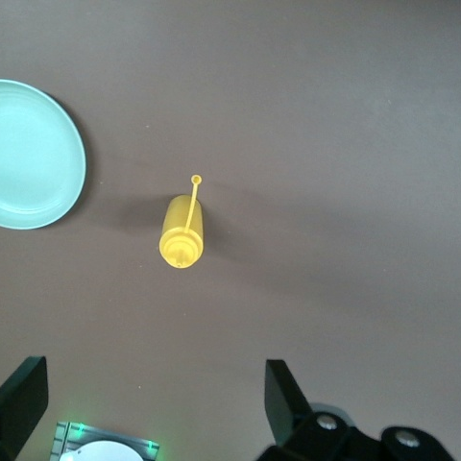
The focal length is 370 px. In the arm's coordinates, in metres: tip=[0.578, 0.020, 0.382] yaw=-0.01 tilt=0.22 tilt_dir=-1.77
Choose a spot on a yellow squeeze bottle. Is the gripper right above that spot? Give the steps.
Yellow squeeze bottle: at (182, 228)
Spot straight below the gripper: (184, 186)
Offset right in the picture ≈ 0.002 m
Offset up in the picture ≈ -0.017 m
Picture right, in the arm's axes = (cos(yaw), sin(yaw)) = (cos(-0.01), sin(-0.01)) = (1.000, -0.010)
Picture up, in the arm's axes = (-sin(yaw), cos(yaw)) = (0.010, 1.000)
Move = offset right * picture right + offset up * picture up = 0.002 * (1.000, -0.010) + (-0.017) * (0.010, 1.000) = (0.002, -0.017) m
Target = tip + move = (0.578, 0.020) + (0.002, -0.017) = (0.580, 0.003) m
Length of the move = sqrt(0.002^2 + (-0.017)^2) = 0.017 m
Lined up (within 0.02 m)? 0.017 < 0.02, so yes
